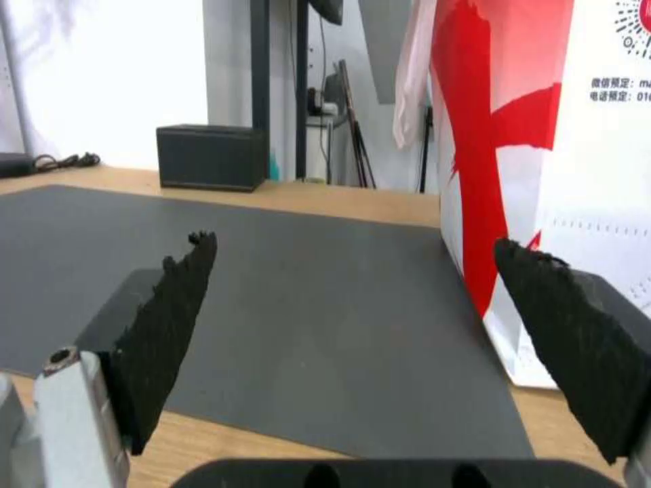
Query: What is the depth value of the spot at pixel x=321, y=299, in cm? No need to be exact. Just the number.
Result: 35
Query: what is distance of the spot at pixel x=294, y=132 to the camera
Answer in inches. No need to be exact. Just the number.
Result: 61
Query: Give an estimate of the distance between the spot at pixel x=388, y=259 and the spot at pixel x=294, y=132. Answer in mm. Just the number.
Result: 1217
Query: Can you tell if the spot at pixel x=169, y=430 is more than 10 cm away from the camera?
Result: Yes
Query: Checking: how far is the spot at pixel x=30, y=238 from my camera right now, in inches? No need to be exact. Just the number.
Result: 18
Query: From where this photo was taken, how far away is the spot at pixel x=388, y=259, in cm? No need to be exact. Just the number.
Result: 44
